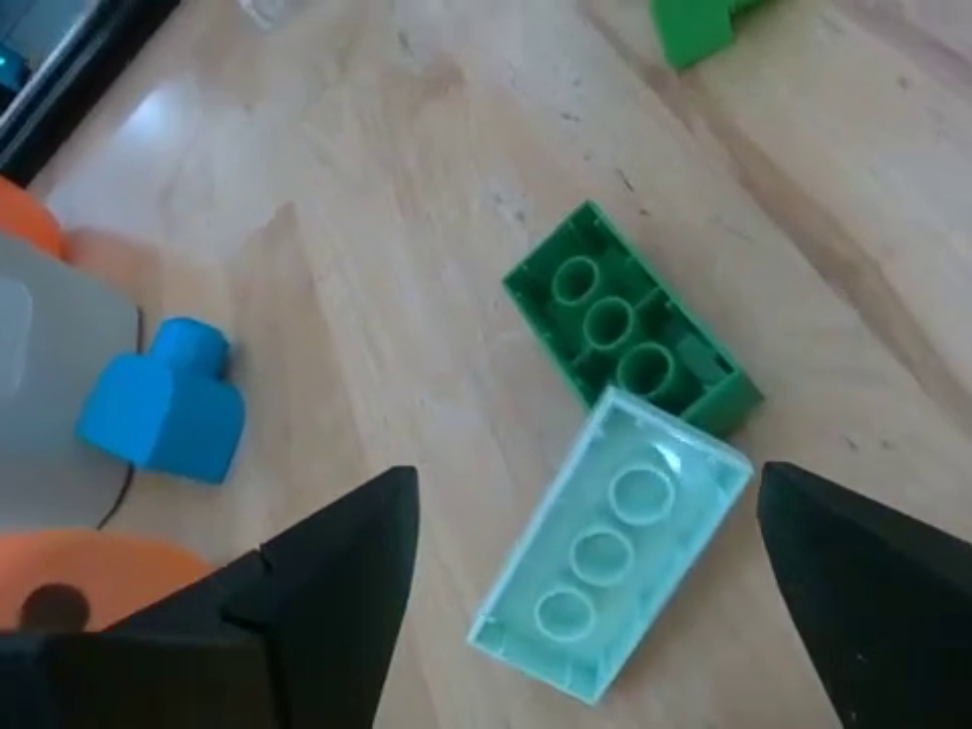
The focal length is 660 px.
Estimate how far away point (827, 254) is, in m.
0.15
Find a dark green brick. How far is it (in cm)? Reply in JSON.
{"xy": [630, 347], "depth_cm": 14.8}
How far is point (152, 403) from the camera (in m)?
0.24
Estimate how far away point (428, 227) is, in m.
0.23
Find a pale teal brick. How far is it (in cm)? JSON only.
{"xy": [610, 547], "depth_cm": 13.5}
